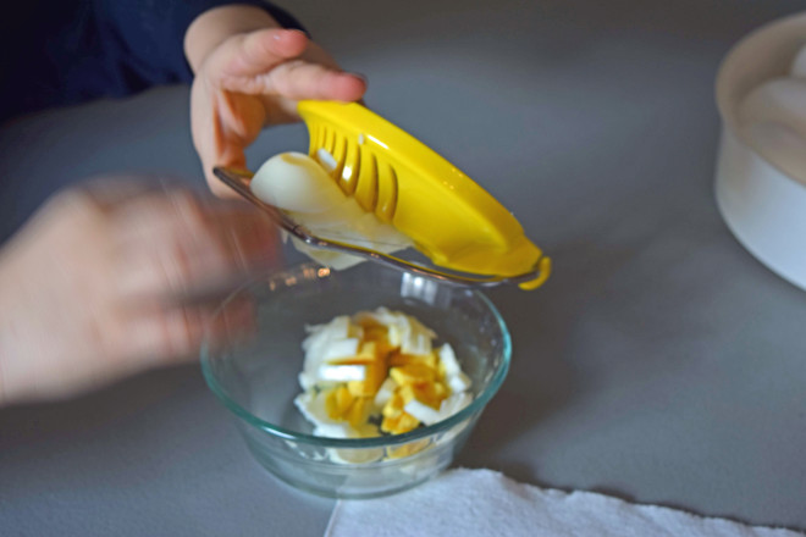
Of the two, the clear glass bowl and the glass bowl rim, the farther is the clear glass bowl.
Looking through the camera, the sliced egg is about 42 centimeters away.
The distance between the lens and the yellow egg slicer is 42 centimeters.
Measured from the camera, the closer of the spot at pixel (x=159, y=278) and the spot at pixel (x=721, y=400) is the spot at pixel (x=159, y=278).
